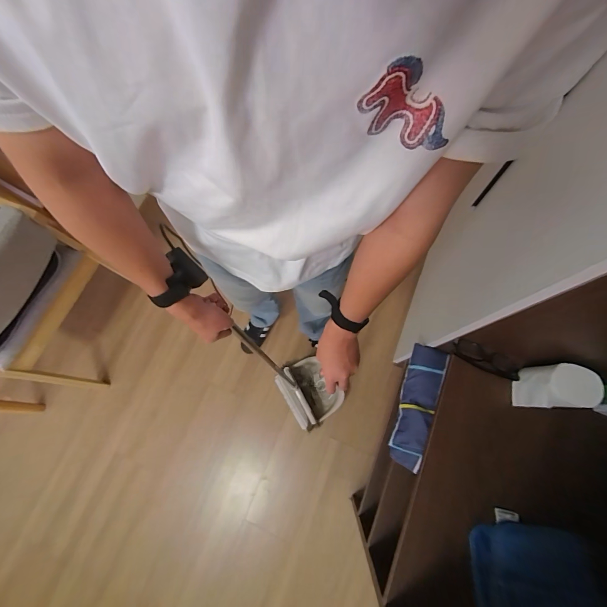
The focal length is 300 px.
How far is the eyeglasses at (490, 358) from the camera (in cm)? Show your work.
Edges: (452, 345), (518, 373)
Actual span: about 15.9 cm
Span in pixels = sqrt((518 - 452)^2 + (373 - 345)^2) = 72 px
Depth = focal length * actual span / span in pixels = 300 * 15.9 / 72 = 66.2 cm
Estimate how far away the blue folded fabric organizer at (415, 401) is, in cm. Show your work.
Edges: (432, 347), (402, 466)
Actual span: about 32.8 cm
Span in pixels = sqrt((432 - 402)^2 + (466 - 347)^2) = 123 px
Depth = focal length * actual span / span in pixels = 300 * 32.8 / 123 = 80.0 cm
